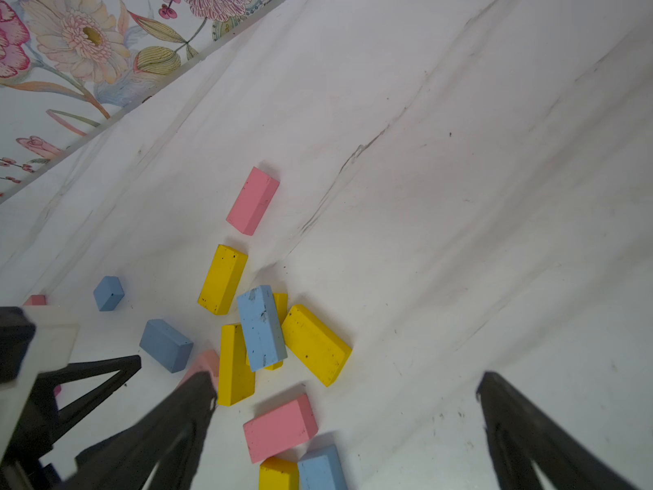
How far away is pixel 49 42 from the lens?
1.256 feet

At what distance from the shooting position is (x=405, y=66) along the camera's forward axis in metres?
0.244

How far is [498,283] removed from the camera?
189mm

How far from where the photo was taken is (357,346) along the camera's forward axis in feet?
0.746

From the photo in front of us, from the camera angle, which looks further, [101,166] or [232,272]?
[101,166]

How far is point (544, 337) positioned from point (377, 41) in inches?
10.85

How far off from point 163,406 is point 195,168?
1.047 ft

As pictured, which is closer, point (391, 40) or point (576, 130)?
point (576, 130)

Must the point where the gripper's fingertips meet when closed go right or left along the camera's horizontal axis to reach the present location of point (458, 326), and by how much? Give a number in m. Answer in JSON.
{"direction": "right", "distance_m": 0.091}

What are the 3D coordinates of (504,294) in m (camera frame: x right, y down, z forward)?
(0.126, 0.032, 0.187)

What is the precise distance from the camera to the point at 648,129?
163mm

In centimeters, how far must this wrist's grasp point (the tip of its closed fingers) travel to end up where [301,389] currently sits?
16.5

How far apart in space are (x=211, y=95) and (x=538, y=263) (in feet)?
1.287

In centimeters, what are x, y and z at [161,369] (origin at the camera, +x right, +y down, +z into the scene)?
(-18.2, 12.9, 32.1)

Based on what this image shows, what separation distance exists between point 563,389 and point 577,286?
0.202ft

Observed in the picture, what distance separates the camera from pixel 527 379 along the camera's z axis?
0.175 meters

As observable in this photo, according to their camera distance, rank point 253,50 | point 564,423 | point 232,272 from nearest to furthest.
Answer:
point 564,423
point 232,272
point 253,50

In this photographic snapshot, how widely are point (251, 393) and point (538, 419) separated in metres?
0.242

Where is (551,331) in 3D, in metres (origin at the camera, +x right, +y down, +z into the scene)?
(0.148, 0.053, 0.172)

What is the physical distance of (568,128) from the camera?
7.18 inches

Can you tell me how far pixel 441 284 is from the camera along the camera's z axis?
0.205 metres

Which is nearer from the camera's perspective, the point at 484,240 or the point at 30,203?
the point at 484,240

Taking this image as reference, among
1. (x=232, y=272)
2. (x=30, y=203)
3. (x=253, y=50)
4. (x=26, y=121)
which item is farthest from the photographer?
(x=30, y=203)

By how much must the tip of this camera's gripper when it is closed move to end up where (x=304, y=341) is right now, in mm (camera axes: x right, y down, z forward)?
(-24, 26, 135)

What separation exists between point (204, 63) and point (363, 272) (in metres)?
0.348

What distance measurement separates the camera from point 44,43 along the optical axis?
0.383m

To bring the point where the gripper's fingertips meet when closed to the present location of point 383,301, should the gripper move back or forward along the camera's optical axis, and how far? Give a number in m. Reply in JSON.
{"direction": "forward", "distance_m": 0.127}
